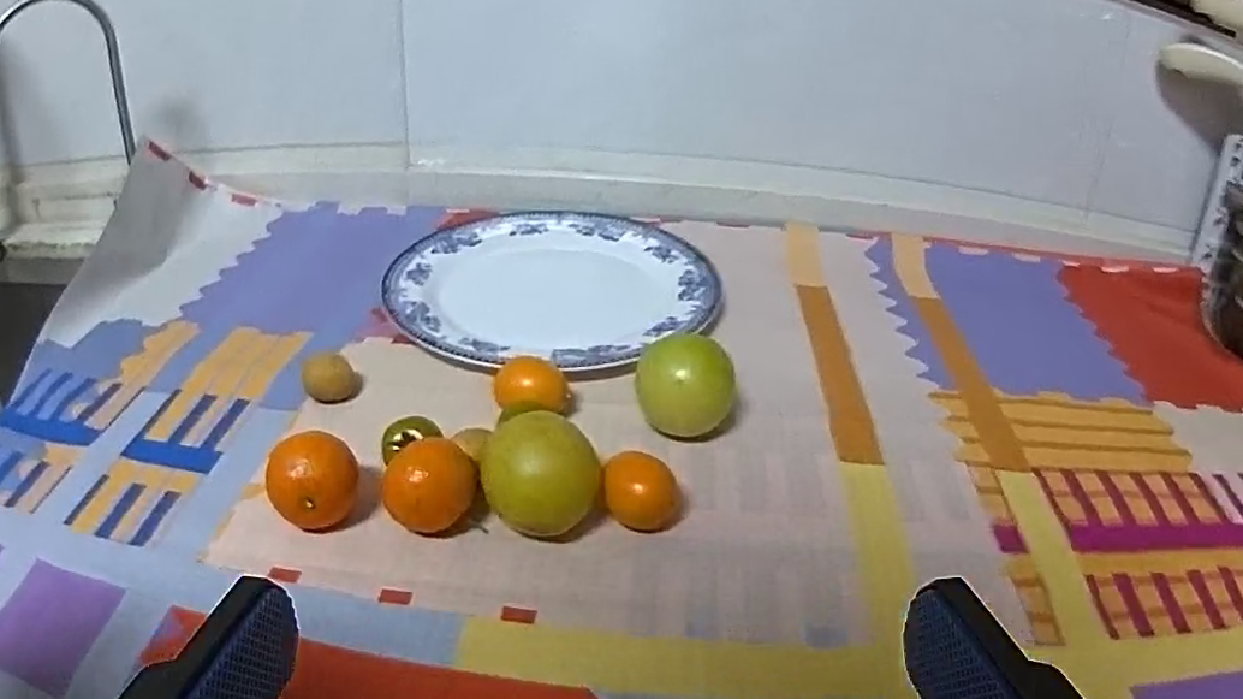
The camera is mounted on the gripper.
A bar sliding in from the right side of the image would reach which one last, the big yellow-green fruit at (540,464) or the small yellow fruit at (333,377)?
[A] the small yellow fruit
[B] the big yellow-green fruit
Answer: A
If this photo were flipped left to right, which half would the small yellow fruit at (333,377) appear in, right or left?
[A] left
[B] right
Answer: B
